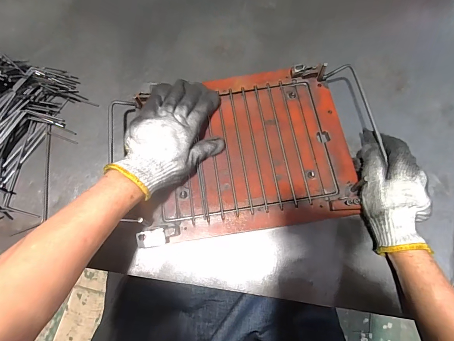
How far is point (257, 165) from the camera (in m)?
0.40
